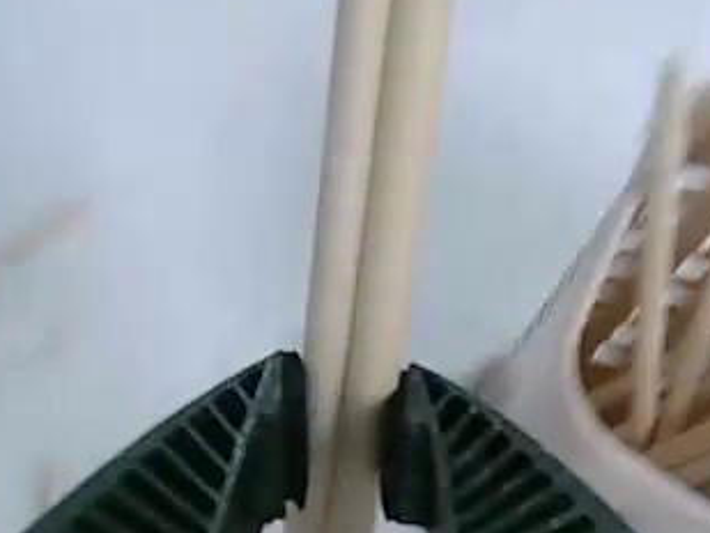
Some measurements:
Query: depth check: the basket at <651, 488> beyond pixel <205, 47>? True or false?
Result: false
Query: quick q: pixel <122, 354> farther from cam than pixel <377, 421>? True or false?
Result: true
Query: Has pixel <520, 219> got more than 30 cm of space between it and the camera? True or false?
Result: true
